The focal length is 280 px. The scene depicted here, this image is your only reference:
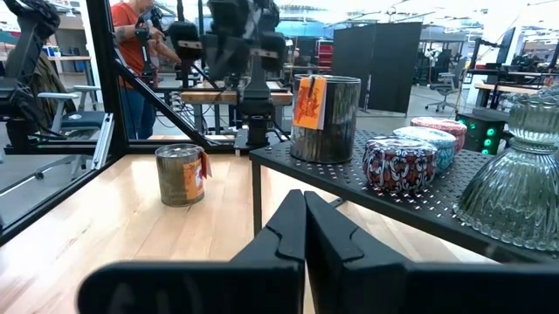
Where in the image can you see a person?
(140, 52)

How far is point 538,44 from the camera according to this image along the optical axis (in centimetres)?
329.1

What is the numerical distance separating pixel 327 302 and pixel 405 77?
3.77 metres

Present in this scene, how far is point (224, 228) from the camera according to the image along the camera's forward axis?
0.43 meters

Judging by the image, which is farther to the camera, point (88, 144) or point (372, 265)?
point (88, 144)

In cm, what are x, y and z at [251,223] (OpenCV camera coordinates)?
(-4.5, 10.3, 44.6)

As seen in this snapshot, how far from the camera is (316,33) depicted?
3674mm

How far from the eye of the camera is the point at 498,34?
3400mm

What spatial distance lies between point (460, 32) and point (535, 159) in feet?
14.33

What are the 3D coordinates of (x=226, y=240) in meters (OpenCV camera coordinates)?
(-0.076, 0.118, 0.406)

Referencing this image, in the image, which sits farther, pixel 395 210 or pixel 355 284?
pixel 395 210

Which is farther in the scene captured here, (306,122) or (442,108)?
(442,108)

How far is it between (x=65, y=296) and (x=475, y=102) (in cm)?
380.6

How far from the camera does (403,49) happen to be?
3.30 metres

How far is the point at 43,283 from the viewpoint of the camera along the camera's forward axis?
32.3 cm

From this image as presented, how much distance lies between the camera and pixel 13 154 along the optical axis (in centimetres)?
63.8

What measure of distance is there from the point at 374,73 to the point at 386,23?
56.5 cm

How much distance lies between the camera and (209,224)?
44.1 centimetres
